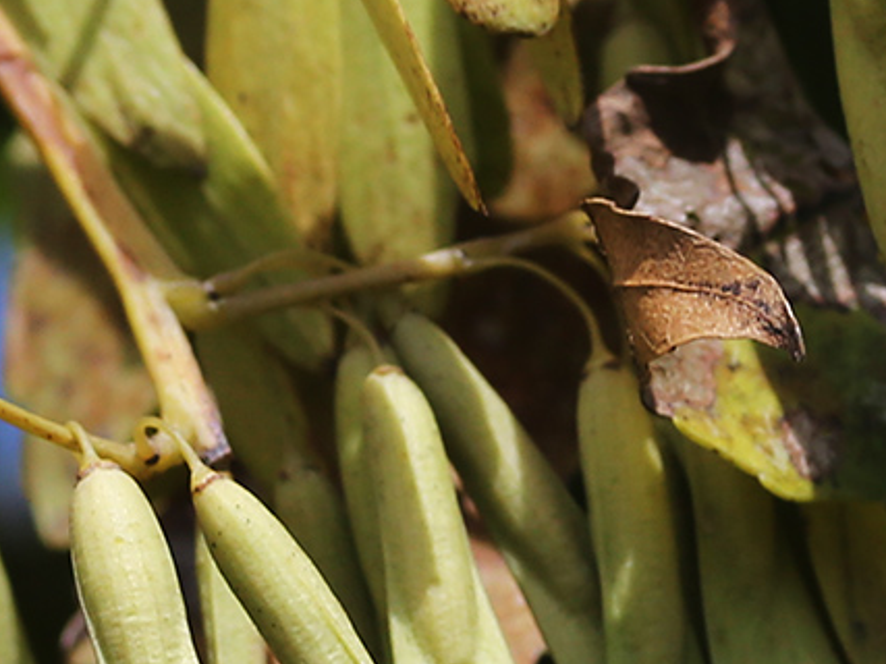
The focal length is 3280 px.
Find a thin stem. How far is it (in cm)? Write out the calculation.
Position in the image: (376, 277)
Opposite edges: (177, 316), (586, 231)
Apparent size = sqrt((586 - 177)^2 + (316 - 231)^2) = 418 px
Actual size: about 2.0 cm
Depth = focal length * actual size / apparent size = 3280 * 2.0 / 418 = 15.7 cm
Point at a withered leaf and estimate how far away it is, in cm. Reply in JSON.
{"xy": [779, 223], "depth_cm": 16.3}
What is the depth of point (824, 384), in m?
0.158
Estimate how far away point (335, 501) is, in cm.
16.0
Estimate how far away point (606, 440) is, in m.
0.160
